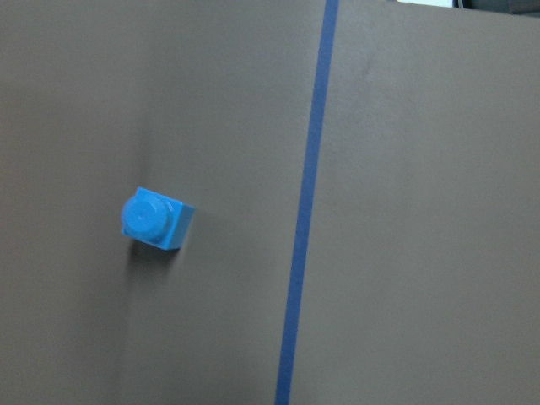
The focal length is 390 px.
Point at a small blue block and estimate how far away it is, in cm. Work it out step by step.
Location: (156, 219)
Edges: (146, 243), (163, 196)
Apparent span = √((163 − 146)² + (243 − 196)²) = 50 px
Real span ≈ 3.1 cm
Distance from the camera = focal length × real span ÷ apparent span = 390 × 3.1 ÷ 50 = 24.2 cm
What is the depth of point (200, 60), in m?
0.298
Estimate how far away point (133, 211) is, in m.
0.231
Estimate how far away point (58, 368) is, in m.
0.273
